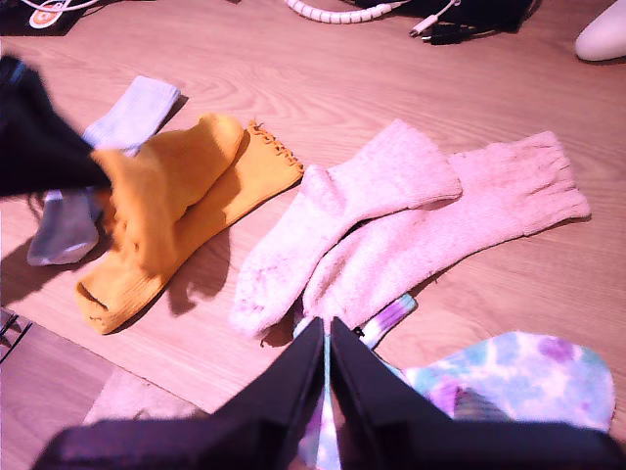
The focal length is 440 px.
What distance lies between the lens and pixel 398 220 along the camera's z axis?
332 mm

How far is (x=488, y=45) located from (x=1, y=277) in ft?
1.678

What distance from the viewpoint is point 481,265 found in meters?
0.331

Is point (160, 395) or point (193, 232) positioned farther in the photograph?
point (160, 395)

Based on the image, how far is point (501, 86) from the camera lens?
417mm

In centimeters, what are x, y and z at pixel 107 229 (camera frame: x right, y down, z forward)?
(-19.4, -0.7, 40.6)

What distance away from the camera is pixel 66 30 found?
1.896 feet

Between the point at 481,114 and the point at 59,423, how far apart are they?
1290mm

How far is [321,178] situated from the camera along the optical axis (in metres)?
0.365

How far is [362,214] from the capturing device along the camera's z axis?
32.6 centimetres

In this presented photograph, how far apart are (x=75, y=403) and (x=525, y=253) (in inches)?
49.69

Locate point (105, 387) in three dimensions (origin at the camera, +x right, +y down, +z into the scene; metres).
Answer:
(-0.560, 0.390, 1.161)

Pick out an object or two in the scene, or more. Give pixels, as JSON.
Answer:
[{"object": "tie-dye sock", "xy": [510, 378]}]

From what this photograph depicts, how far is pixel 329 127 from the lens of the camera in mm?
425

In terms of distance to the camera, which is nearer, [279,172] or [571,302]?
[571,302]

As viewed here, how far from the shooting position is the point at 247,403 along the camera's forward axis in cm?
8.3

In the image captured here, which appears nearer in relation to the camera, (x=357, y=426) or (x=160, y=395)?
(x=357, y=426)

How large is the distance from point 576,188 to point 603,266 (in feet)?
0.200
